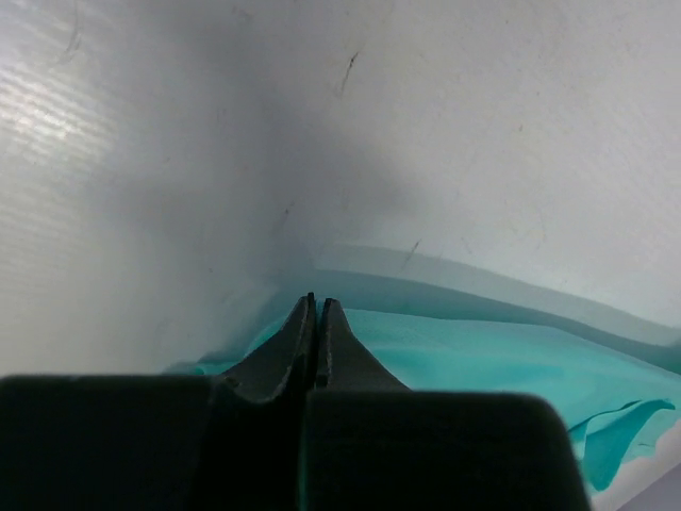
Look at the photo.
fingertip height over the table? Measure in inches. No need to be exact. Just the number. 1
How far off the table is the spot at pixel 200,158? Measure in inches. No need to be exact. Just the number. 0
